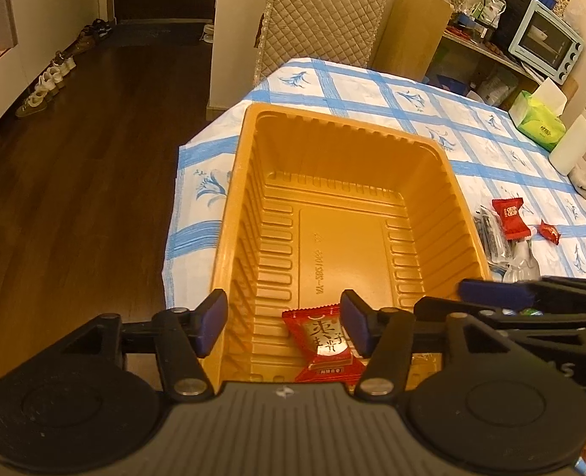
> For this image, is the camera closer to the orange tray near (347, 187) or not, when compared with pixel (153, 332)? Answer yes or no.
No
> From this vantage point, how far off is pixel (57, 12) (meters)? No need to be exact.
The camera is 1.28 m from pixel (57, 12).
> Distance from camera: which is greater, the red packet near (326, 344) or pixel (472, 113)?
pixel (472, 113)
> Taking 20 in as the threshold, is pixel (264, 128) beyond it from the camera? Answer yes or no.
No
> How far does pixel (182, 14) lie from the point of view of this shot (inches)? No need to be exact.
Maybe 86 in.
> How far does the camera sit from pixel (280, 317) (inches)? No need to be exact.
The camera is 10 in from pixel (280, 317).
